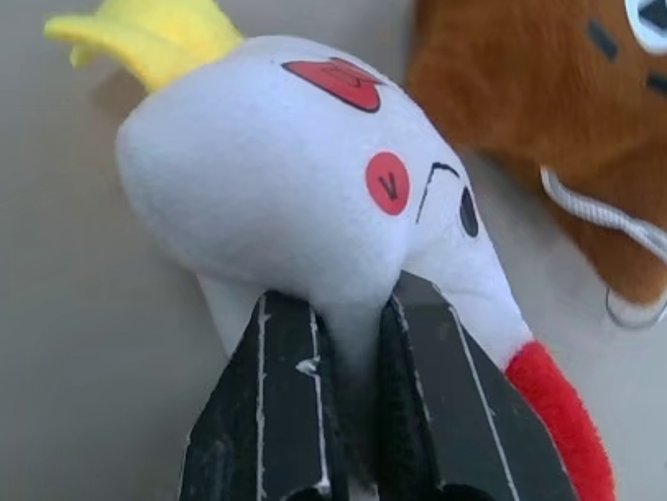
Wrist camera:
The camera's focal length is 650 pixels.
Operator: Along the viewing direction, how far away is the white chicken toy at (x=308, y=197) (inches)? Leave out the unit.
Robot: 3.1
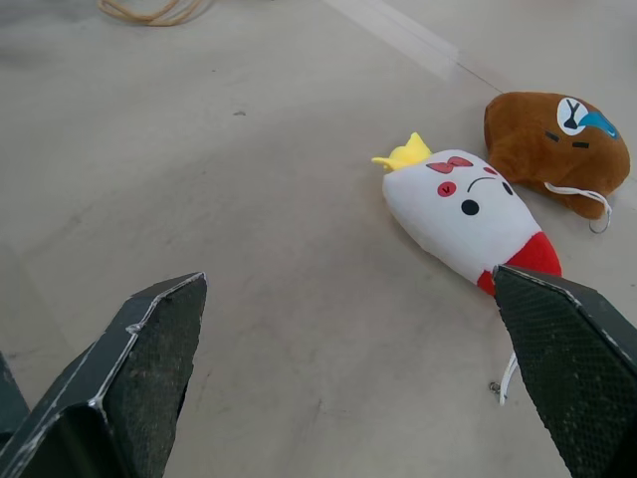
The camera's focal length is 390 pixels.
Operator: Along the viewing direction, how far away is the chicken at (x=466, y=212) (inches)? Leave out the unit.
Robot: 7.9
